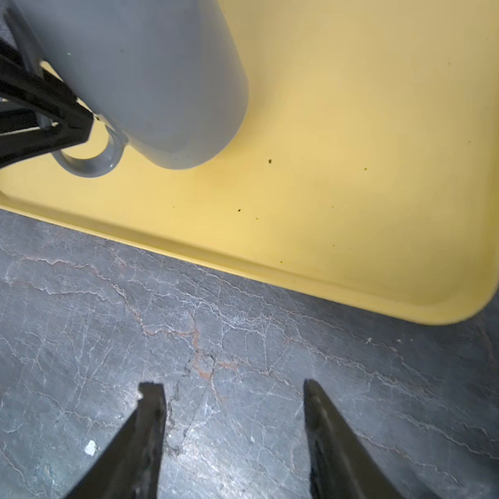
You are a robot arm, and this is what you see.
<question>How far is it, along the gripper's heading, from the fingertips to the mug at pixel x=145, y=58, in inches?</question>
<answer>2.8 in along the approach axis.</answer>
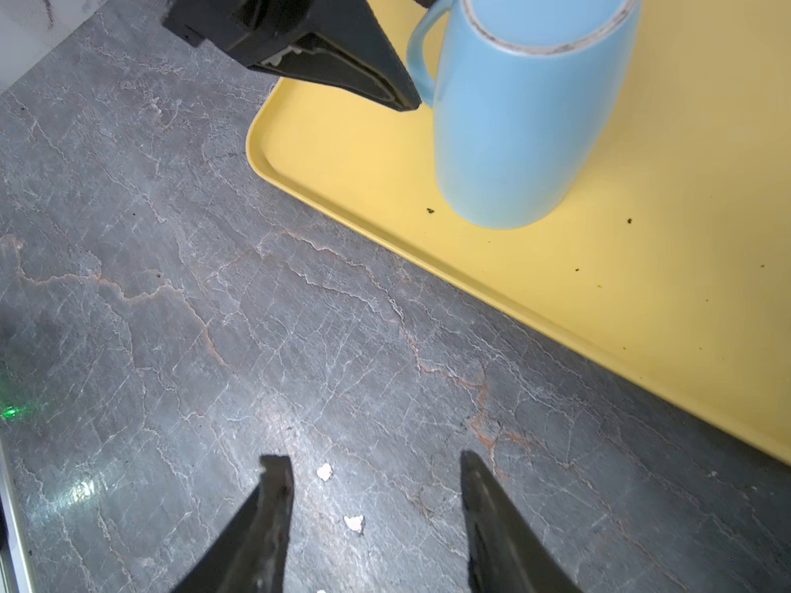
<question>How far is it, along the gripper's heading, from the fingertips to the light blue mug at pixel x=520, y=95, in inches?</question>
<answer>3.0 in along the approach axis.</answer>
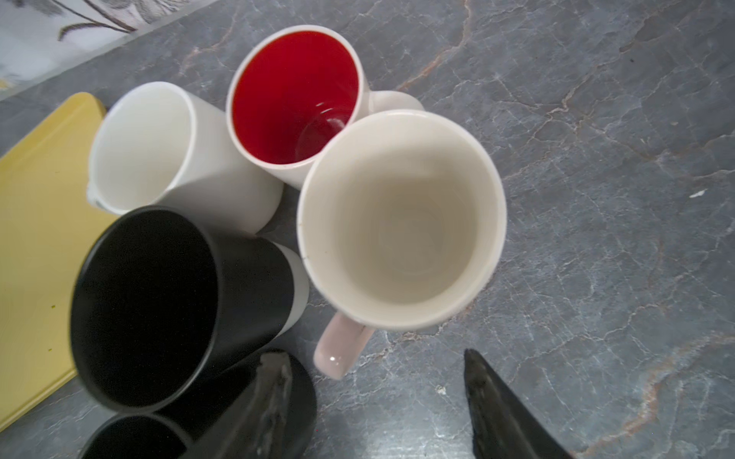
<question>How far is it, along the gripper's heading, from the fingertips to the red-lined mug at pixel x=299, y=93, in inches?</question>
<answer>5.7 in along the approach axis.</answer>
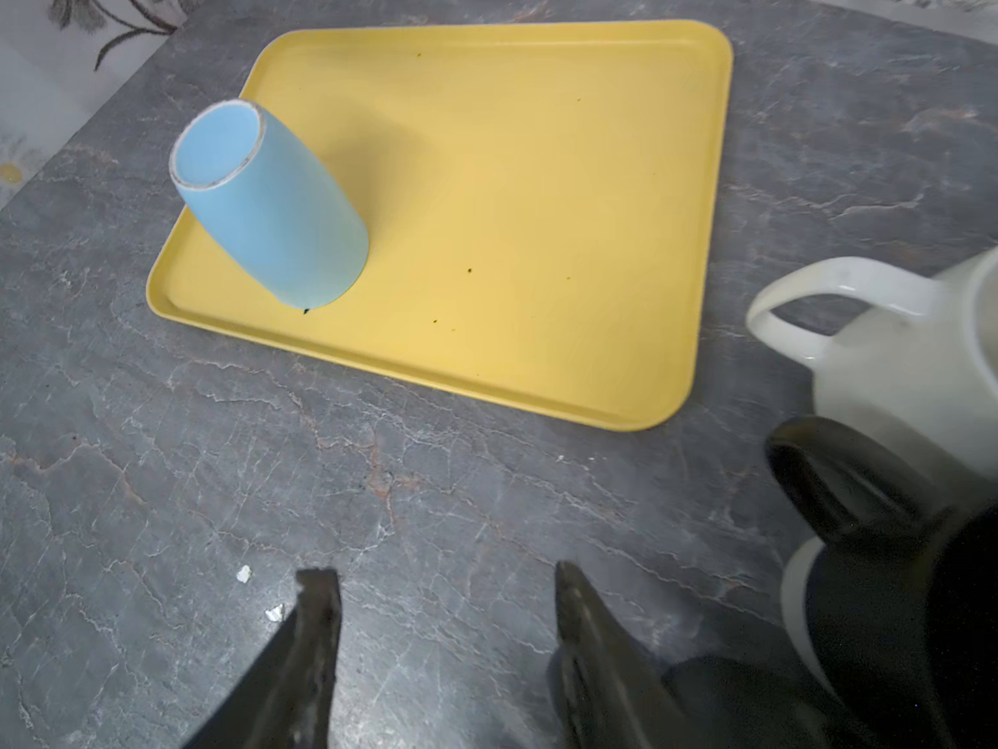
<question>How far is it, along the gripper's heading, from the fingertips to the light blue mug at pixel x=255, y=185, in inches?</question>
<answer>7.0 in along the approach axis.</answer>
